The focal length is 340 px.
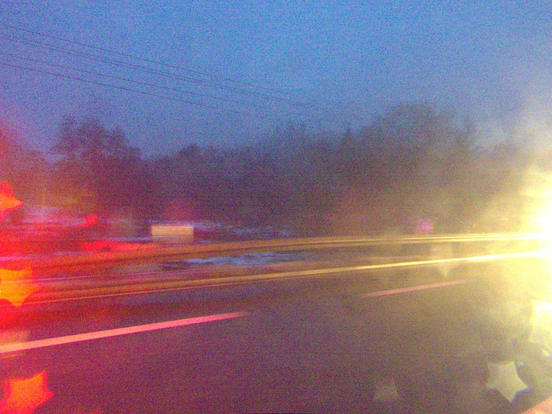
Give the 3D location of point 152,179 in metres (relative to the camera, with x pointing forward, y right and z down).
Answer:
(79.19, -28.53, -6.02)

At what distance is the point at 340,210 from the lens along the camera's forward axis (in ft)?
85.2

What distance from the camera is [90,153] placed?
7641cm

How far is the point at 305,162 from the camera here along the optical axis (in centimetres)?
5804

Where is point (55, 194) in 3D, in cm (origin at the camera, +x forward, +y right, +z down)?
(7315, -4680, -259)

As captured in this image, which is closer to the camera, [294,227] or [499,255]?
[499,255]

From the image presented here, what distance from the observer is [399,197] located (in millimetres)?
33981

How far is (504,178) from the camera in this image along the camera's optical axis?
86.6ft

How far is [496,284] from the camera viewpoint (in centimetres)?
709

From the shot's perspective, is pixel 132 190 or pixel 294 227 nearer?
pixel 294 227

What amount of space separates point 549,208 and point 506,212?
148 feet

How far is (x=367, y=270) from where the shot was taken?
976 centimetres

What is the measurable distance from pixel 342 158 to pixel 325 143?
6.35 meters

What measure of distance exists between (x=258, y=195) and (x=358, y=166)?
2220 cm

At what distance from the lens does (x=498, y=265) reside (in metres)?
10.8

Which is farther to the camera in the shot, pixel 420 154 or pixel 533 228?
pixel 420 154

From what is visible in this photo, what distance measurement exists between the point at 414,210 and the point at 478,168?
30.1 ft

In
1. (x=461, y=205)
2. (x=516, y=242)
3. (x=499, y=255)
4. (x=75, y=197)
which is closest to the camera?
(x=499, y=255)

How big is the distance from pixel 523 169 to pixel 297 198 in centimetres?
3598

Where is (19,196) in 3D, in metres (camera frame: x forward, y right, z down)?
(65.56, -48.65, -1.86)

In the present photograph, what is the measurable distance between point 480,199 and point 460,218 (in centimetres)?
336

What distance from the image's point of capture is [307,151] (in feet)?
189

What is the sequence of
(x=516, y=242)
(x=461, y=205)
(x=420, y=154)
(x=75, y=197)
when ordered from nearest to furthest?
(x=516, y=242) → (x=461, y=205) → (x=420, y=154) → (x=75, y=197)
